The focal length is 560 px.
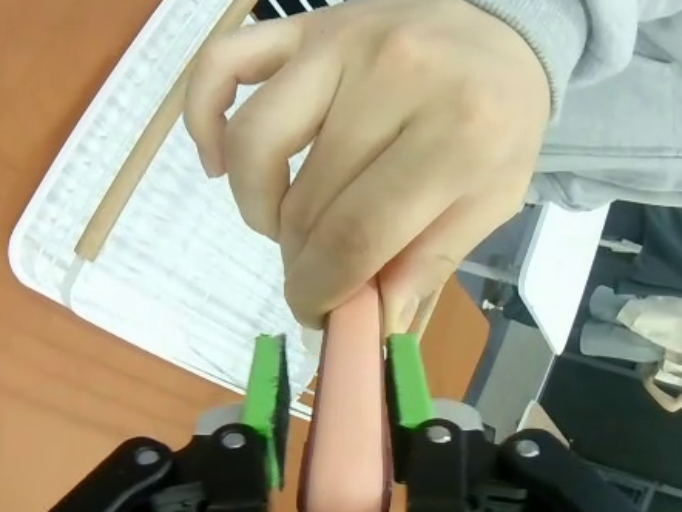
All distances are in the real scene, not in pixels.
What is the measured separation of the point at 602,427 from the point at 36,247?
16.014ft

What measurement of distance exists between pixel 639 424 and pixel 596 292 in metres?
1.998

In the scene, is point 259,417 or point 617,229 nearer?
point 259,417

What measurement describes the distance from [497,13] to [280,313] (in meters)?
0.506

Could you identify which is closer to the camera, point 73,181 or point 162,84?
point 73,181

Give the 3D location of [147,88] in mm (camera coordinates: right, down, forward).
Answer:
(-166, -142, 444)

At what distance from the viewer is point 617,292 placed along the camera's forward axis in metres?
2.747

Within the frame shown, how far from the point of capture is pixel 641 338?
269.7 cm

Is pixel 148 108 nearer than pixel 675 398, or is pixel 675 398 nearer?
pixel 148 108

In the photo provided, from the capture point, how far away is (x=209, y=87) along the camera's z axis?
0.178m

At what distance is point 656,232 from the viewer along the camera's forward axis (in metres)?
2.062

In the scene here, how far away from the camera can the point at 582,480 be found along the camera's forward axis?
9.3 centimetres

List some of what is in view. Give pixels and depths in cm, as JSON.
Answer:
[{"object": "pink tube", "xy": [349, 458], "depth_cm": 11.3}]

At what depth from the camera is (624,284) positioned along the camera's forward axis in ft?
8.284

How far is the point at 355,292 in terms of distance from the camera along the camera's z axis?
6.63 inches

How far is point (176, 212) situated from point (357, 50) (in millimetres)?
379

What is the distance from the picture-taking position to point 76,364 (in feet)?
1.477

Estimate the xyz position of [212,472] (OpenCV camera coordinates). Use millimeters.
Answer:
(-24, 41, 98)
